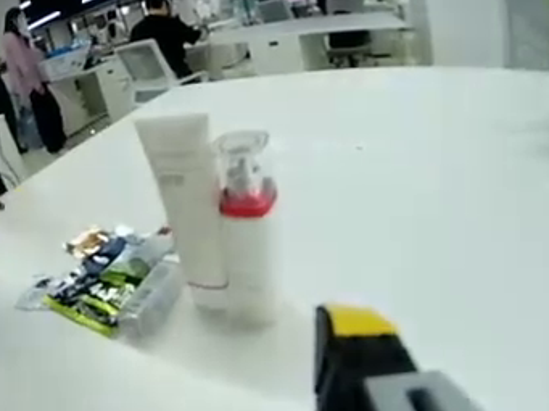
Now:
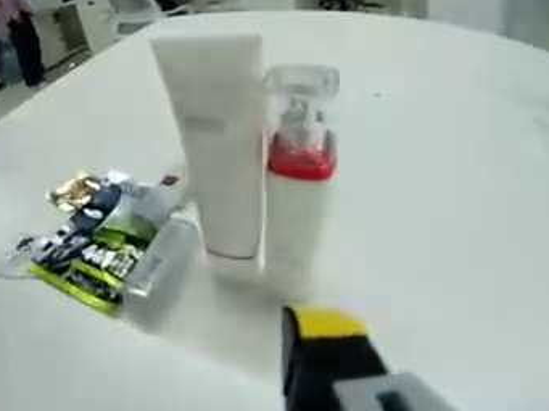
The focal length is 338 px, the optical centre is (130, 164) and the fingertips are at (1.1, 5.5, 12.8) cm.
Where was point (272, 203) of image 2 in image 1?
[227, 240]
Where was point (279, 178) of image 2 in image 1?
[229, 219]
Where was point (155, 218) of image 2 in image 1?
[150, 261]
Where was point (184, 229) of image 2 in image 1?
[173, 268]
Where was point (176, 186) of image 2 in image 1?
[169, 235]
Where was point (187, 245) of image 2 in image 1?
[175, 281]
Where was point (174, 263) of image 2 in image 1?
[163, 294]
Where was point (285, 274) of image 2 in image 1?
[248, 298]
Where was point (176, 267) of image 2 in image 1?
[165, 297]
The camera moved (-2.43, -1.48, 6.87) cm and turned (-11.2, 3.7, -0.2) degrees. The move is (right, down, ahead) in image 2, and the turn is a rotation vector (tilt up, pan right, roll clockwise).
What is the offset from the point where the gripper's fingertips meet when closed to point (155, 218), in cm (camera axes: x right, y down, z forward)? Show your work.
Match in image 1: (150, 261)
Lens distortion: small
Corrected for the turn = (150, 261) rotated by (11.2, -3.7, 0.2) degrees = (128, 192)
Disparity in x = 128 - 155 = -27 px
Pixels from centre = 128 - 130 = -2 px
Depth = (focal length * move right - pixels from centre * move ahead) / disparity = (338 * (-2.43) - (-2) * 6.87) / (-27) = (-821.34 - (-13.74)) / (-27) = -807.6 / (-27) = 29.9 cm
Right of the camera = (x - centre x) * depth / focal length = (155 - 130) * 29.9 / 338 = 2.2 cm
Down from the camera = (y - centre y) * depth / focal length = (218 - 164) * 29.9 / 338 = 4.8 cm
Offset = (right, down, depth) - fingertips = (2.2, 4.8, 29.9) - (1.1, 5.5, 12.8) = (1.1, -0.7, 17.1) cm
Would the fingertips close on that exact spot? no
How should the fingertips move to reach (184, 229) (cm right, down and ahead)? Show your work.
Match in image 1: (173, 268)
Lens distortion: small
Corrected for the turn = (173, 268) rotated by (11.2, -3.7, 0.2) degrees = (149, 199)
Disparity in x = 149 - 184 = -35 px
Pixels from centre = 149 - 130 = 19 px
Depth = (focal length * move right - pixels from centre * move ahead) / disparity = (338 * (-2.43) - 19 * 6.87) / (-35) = (-821.34 - 130.53) / (-35) = -951.87 / (-35) = 27.2 cm
Right of the camera ~ 4.4 cm
Down from the camera ~ 5.4 cm
Offset = (right, down, depth) - fingertips = (4.4, 5.4, 27.2) - (1.1, 5.5, 12.8) = (3.3, -0.1, 14.4) cm
Would the fingertips close on that exact spot? no
